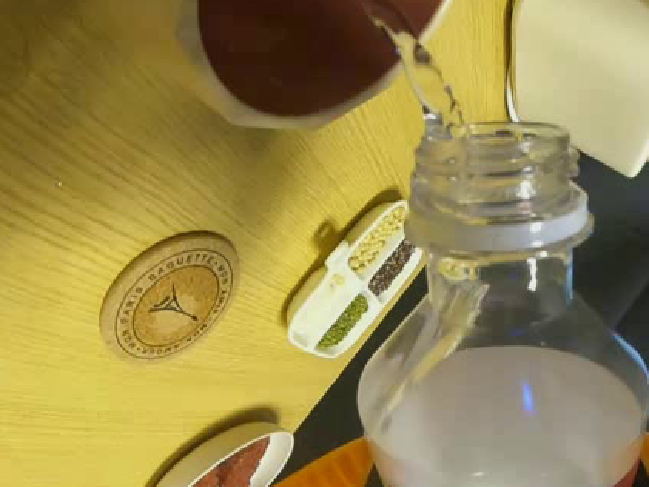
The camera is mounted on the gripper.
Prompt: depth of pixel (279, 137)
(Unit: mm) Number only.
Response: 284

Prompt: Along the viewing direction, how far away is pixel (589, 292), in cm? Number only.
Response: 59.5

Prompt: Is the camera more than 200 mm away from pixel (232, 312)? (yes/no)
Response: yes

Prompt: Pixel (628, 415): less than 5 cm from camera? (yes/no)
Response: no

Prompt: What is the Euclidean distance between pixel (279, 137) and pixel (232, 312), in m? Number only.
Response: 0.136

